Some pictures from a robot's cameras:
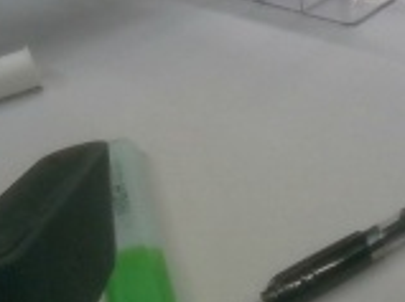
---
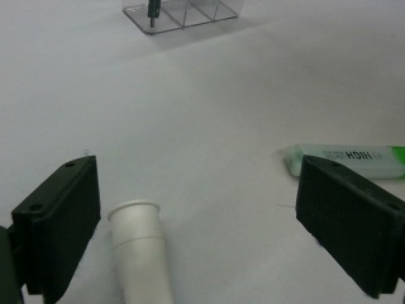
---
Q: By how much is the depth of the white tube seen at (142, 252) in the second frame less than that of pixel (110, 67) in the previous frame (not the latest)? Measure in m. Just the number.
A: 0.252
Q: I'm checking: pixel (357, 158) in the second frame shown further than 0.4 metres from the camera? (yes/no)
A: no
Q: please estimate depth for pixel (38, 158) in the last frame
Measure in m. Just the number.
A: 0.156
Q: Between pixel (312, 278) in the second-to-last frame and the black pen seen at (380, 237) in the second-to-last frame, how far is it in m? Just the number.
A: 0.032
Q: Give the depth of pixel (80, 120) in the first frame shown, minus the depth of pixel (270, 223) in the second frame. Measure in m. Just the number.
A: 0.157
